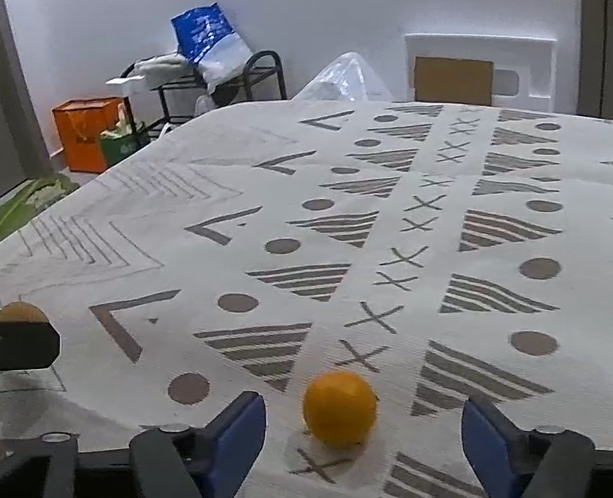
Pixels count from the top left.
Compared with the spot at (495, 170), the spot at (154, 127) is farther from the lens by seventy-five inches.
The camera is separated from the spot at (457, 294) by nine inches.
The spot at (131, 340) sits nine inches from the camera.
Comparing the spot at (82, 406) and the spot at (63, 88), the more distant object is the spot at (63, 88).
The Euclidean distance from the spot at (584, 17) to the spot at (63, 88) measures ninety-two inches.
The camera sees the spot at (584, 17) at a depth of fifty-one inches.
